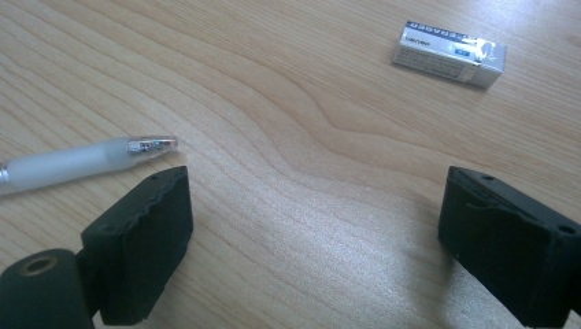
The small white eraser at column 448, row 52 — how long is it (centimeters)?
approx. 4.4 cm
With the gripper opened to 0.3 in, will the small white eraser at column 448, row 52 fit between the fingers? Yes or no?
no
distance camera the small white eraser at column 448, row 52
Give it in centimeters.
approx. 12.5 cm
